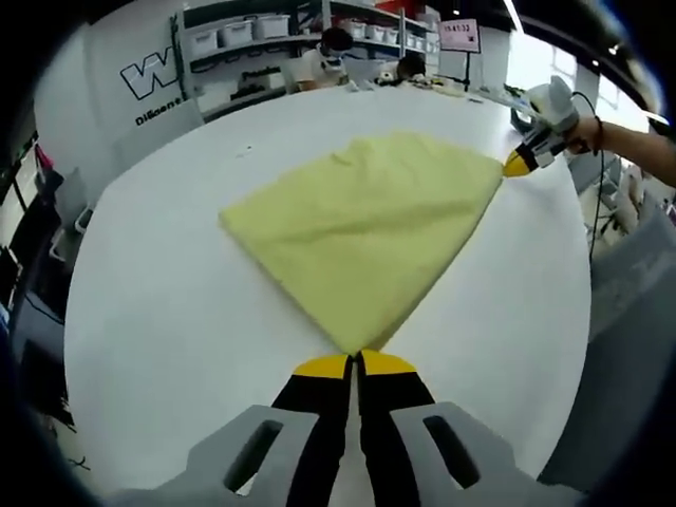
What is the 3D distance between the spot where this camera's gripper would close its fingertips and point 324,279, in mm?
51

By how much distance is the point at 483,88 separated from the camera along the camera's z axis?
2189 mm

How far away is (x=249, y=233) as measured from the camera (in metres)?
0.209

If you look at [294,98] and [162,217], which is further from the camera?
[294,98]

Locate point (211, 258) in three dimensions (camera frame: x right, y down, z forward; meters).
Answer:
(-0.131, 0.005, 0.196)

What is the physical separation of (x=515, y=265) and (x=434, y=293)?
0.102 m

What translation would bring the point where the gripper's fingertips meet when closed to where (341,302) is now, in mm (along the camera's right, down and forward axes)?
(2, -17, 25)

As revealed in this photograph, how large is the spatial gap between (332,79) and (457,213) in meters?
1.739

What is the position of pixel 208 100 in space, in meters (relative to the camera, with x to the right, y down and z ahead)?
(-1.150, -1.302, 1.319)

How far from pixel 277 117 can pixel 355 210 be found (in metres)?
0.524

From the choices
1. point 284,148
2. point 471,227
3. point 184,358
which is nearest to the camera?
point 184,358

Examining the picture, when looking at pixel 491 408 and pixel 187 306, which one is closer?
pixel 491 408

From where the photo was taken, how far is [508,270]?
0.169 meters

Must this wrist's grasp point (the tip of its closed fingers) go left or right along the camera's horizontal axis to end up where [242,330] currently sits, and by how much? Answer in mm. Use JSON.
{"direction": "left", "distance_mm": 72}

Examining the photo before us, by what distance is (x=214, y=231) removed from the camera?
221mm

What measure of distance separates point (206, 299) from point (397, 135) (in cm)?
38.8

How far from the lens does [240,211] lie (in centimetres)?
23.7

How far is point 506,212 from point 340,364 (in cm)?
26.5

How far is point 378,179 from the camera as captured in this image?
24.8cm

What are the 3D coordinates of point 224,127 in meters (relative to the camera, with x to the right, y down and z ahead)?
(-0.387, -0.410, 0.570)

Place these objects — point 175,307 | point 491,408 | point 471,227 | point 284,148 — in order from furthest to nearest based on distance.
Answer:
point 284,148 → point 471,227 → point 175,307 → point 491,408

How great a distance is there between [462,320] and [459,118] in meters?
0.661

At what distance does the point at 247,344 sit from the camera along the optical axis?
140 millimetres

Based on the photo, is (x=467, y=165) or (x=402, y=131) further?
(x=402, y=131)

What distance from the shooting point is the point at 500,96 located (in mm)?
2024

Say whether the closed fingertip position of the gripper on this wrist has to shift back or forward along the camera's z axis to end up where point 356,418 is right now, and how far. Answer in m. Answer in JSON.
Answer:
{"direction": "back", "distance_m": 0.021}

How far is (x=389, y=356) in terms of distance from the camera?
0.334ft
